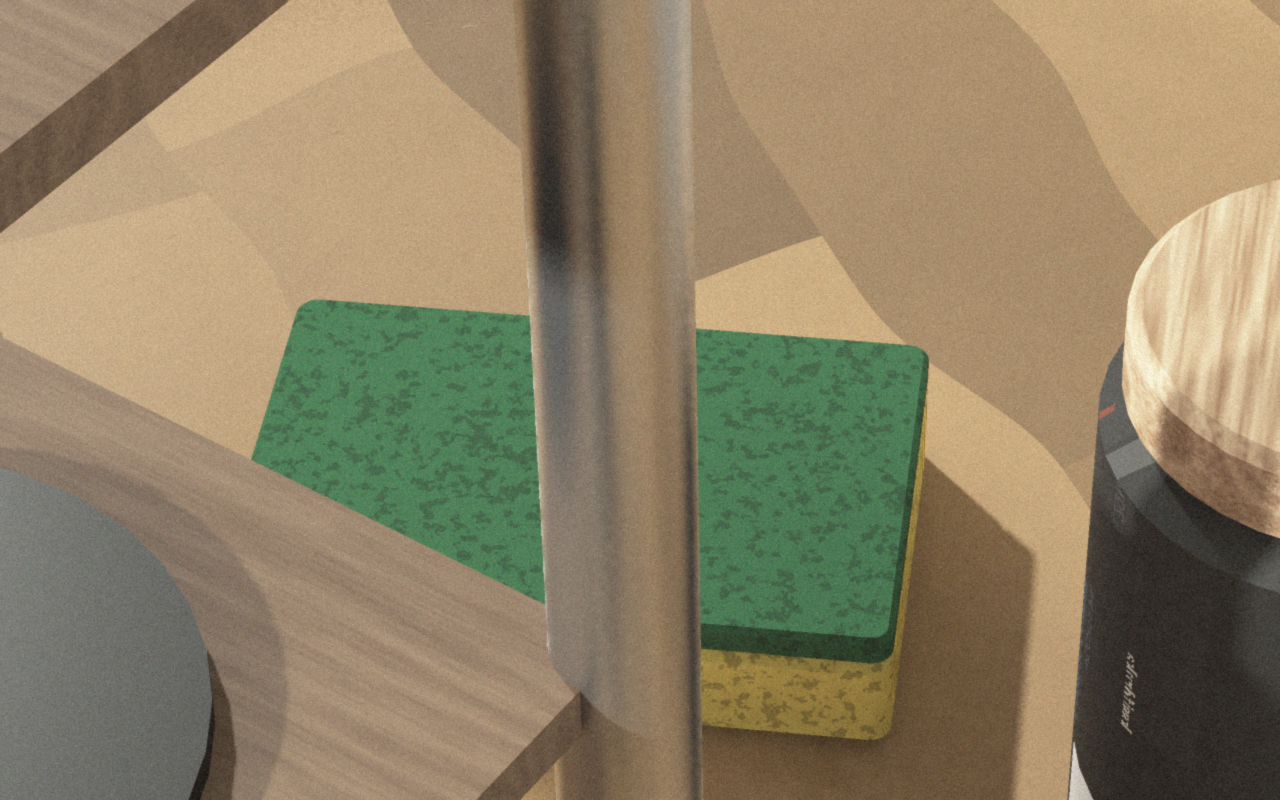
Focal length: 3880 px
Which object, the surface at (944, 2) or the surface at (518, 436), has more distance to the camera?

The surface at (944, 2)

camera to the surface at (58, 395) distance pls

19.7 inches

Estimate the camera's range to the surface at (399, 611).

18.6 inches

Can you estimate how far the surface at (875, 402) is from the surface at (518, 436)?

2.4 inches

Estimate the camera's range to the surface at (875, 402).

26.3 inches

